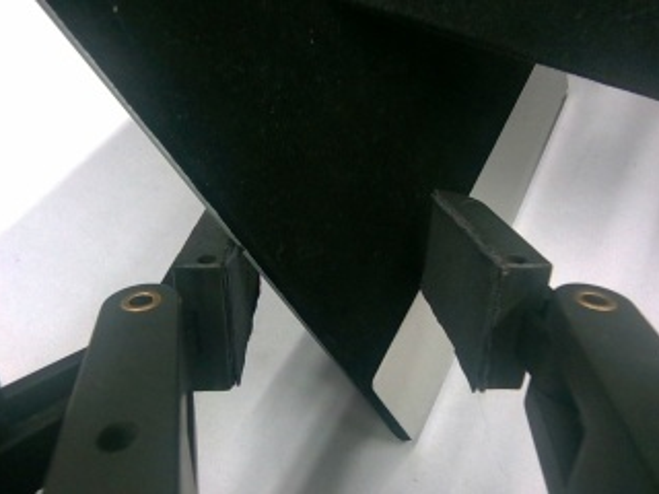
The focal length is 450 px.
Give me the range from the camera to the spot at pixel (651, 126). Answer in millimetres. 183 mm.
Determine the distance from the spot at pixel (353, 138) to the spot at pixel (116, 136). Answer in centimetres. 12.0 cm.
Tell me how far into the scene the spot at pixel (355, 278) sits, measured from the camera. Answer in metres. 0.094 m.
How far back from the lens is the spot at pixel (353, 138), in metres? 0.092 m.
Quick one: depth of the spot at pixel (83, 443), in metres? 0.046 m.
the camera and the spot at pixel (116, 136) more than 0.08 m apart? Yes.
